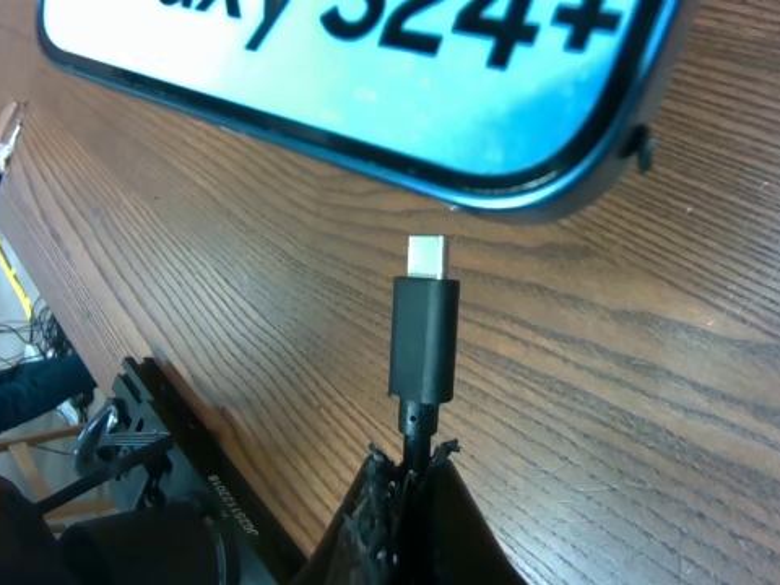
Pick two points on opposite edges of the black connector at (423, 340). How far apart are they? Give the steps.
Real size ≈ 3.9 cm
Edges: (416, 472), (429, 236)
Size in pixels = √((429 - 416)² + (472 - 236)²) = 236 px
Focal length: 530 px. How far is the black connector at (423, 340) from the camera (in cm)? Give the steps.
Distance = focal length × real size / size in pixels = 530 × 3.9 / 236 = 8.8 cm
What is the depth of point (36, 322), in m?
2.552
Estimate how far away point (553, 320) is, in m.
0.217
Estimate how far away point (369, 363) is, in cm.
26.8
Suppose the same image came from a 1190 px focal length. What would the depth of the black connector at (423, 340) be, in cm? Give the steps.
Distance = focal length × real size / size in pixels = 1190 × 3.9 / 236 = 19.7 cm
